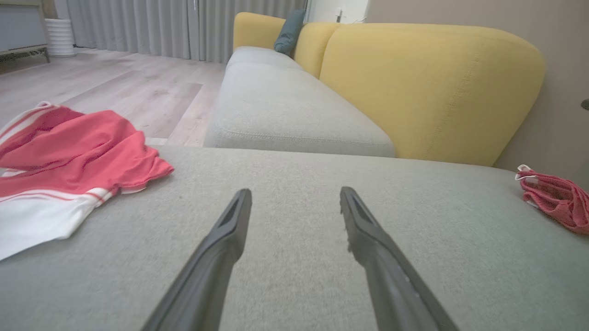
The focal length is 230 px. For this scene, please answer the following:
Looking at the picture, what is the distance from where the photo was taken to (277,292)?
0.189 metres

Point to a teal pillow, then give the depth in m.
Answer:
[289,30], 2.129 m

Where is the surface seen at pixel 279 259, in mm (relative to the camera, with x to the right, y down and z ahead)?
(-15, 81, 215)

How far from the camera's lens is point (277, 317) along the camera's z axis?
173mm

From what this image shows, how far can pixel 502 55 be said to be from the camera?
1.709 feet

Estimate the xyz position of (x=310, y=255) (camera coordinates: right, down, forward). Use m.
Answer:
(0.016, 0.080, 0.224)

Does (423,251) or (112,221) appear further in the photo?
(423,251)

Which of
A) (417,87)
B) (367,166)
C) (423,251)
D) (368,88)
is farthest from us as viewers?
(368,88)

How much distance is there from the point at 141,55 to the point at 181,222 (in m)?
3.687

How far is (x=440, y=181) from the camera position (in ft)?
1.328

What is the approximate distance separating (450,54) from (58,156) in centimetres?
81.9

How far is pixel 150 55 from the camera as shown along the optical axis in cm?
301.5

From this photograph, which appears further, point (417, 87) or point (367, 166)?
point (417, 87)

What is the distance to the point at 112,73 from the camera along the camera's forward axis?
200.9cm

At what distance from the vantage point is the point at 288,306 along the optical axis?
0.182 metres

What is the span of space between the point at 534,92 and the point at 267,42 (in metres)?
2.424

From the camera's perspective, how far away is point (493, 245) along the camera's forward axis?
275mm

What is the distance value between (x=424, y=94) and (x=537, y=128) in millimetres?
348
